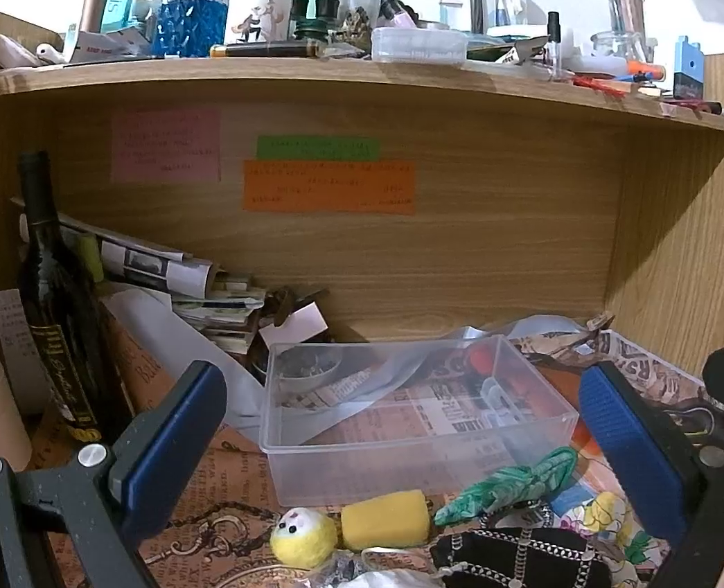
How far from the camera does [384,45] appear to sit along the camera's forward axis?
23.6 centimetres

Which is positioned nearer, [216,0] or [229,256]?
[216,0]

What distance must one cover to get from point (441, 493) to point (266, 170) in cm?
38.8

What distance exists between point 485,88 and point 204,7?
0.23m

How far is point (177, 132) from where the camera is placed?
0.44 metres

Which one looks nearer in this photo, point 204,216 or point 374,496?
point 374,496

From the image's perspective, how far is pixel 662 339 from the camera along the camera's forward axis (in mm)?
461

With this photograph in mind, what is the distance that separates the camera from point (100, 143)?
0.43 meters

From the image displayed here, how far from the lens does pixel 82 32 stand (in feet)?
0.76

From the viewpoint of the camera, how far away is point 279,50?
0.804ft

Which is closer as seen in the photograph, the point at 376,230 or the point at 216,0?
the point at 216,0

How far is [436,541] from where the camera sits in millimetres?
286

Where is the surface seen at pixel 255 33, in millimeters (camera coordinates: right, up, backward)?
(-82, 185, -261)

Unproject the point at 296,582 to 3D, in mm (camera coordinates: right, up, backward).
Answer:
(-50, -201, -244)

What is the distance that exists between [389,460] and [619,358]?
43.1 centimetres

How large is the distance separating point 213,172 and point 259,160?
5.7 centimetres

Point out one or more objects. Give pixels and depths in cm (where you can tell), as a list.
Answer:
- yellow foam block (384,519): 27.9 cm
- clear rectangular plastic box (404,420)

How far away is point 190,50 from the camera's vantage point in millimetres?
267
